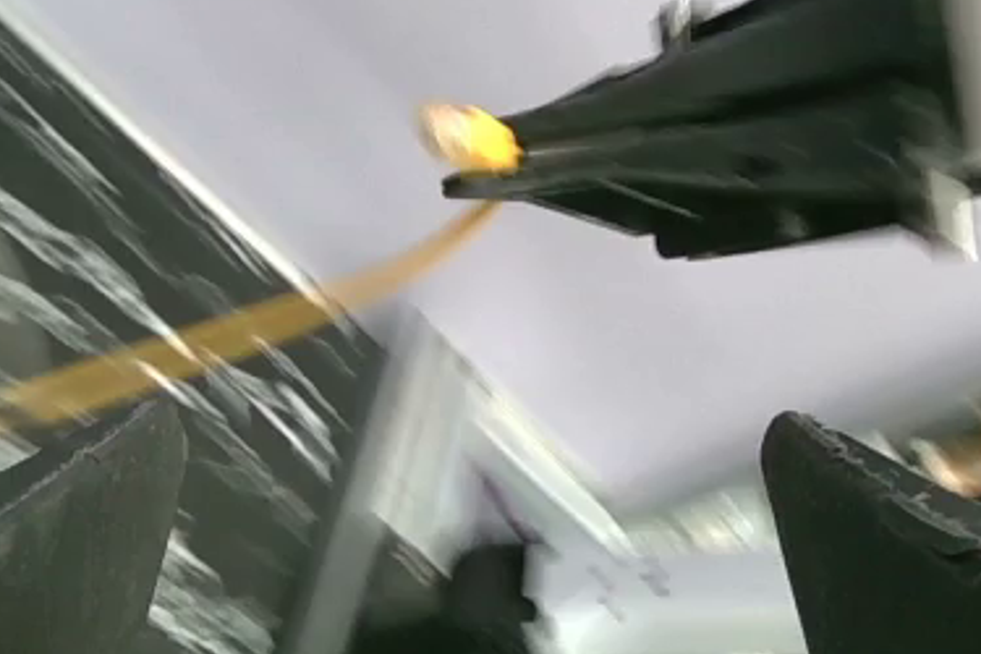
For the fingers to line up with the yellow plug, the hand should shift 0.1 inches left.
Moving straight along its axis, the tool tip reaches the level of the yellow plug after 3.8 inches.
